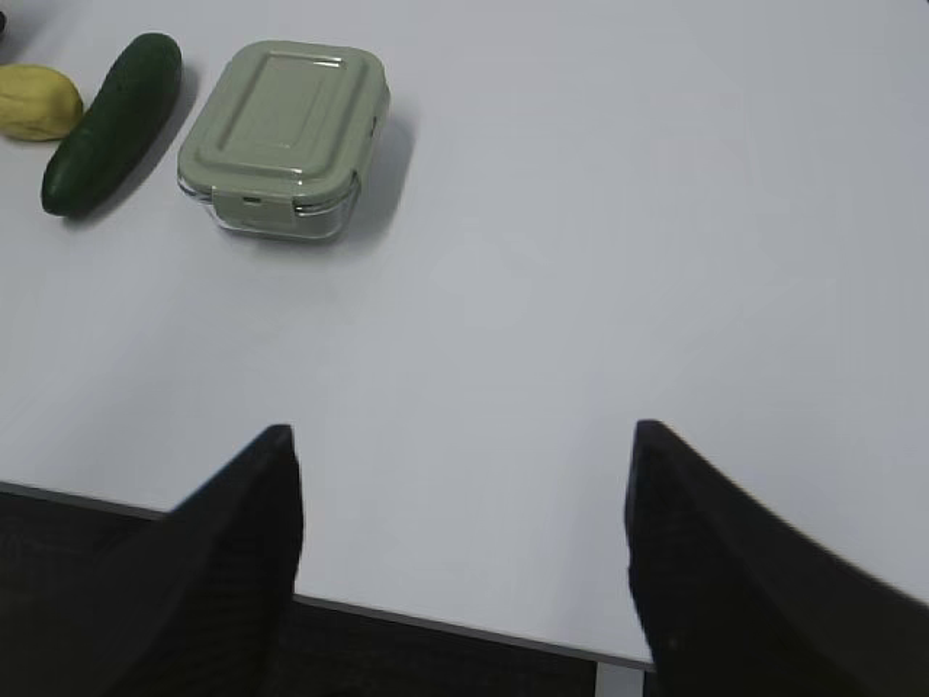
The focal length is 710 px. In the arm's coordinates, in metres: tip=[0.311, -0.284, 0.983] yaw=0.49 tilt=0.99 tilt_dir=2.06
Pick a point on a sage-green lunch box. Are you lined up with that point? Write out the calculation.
Sage-green lunch box: at (279, 145)
Going straight down, the gripper lands at: (446, 657)
Offset right in the image ~ -0.096 m
Offset up in the image ~ 0.263 m
Image right, in the arm's axes = (cos(yaw), sin(yaw)) = (cos(0.49), sin(0.49)) = (0.882, 0.471)
Image up, in the arm's axes = (-sin(yaw), cos(yaw)) = (-0.471, 0.882)
Move = offset right * image right + offset up * image up = -0.096 * (0.882, 0.471) + 0.263 * (-0.471, 0.882) = (-0.209, 0.187) m
Goal = tip + move = (0.311, -0.284) + (-0.209, 0.187) = (0.102, -0.097) m
Length of the move = sqrt((-0.209)**2 + 0.187**2) = 0.280 m
Lined up (within 0.02 m)? 0.280 >= 0.02, so no
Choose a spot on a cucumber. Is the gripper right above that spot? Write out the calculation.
Cucumber: at (127, 115)
Going straight down, the gripper lands at: (446, 657)
Offset right in the image ~ -0.205 m
Offset up in the image ~ 0.318 m
Image right, in the arm's axes = (cos(yaw), sin(yaw)) = (cos(0.49), sin(0.49)) = (0.882, 0.471)
Image up, in the arm's axes = (-sin(yaw), cos(yaw)) = (-0.471, 0.882)
Move = offset right * image right + offset up * image up = -0.205 * (0.882, 0.471) + 0.318 * (-0.471, 0.882) = (-0.331, 0.184) m
Goal = tip + move = (0.311, -0.284) + (-0.331, 0.184) = (-0.020, -0.100) m
Length of the move = sqrt((-0.331)**2 + 0.184**2) = 0.379 m
Lined up (within 0.02 m)? 0.379 >= 0.02, so no
